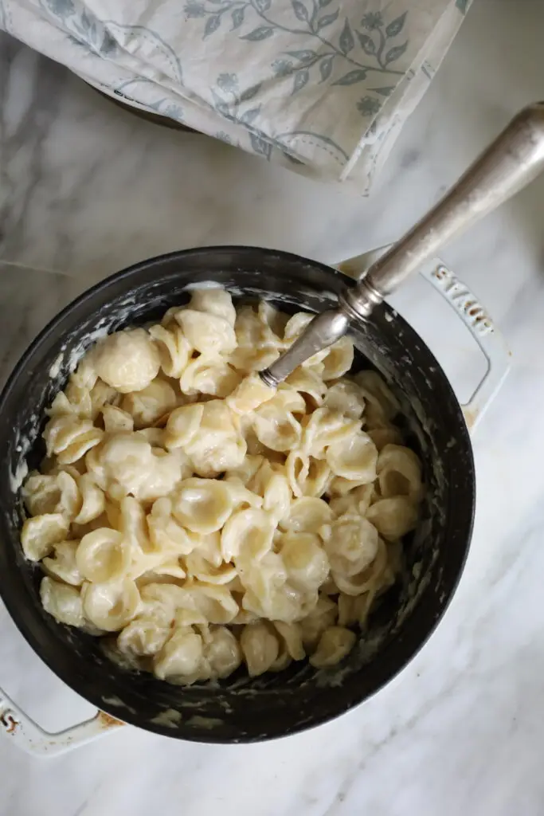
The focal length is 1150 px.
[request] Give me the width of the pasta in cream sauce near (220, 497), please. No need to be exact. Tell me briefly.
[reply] The real-world width of the pasta in cream sauce near (220, 497) is close to 7 in.
